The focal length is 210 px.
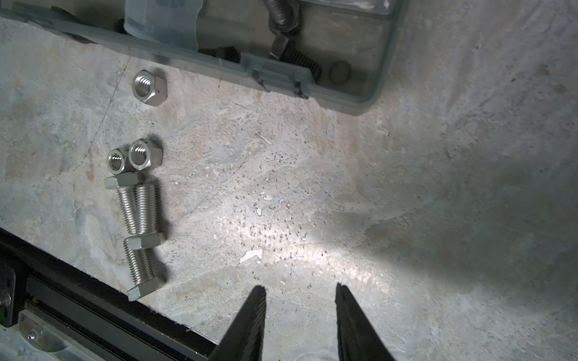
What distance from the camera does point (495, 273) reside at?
128mm

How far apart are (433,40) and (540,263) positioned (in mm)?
143

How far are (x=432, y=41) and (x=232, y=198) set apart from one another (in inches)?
6.88

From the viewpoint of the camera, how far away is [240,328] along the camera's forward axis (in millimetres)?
69

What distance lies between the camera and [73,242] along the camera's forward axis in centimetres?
23.6

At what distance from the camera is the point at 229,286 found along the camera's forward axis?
0.607 feet

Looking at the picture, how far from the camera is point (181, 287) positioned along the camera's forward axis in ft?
0.656

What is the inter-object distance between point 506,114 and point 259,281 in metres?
0.200

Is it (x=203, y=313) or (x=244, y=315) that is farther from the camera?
(x=203, y=313)

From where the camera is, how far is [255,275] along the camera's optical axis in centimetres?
17.7

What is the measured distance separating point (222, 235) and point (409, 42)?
7.52 inches

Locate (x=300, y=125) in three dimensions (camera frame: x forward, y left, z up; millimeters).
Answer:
(158, -9, 39)

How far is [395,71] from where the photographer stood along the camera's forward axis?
136 mm

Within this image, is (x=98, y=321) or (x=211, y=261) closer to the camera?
(x=211, y=261)

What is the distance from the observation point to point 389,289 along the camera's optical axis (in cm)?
14.7

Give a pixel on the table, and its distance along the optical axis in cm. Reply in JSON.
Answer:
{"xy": [413, 186], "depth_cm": 13.8}

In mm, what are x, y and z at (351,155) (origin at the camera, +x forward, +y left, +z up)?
(149, -45, 17)

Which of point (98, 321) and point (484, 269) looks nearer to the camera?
point (484, 269)
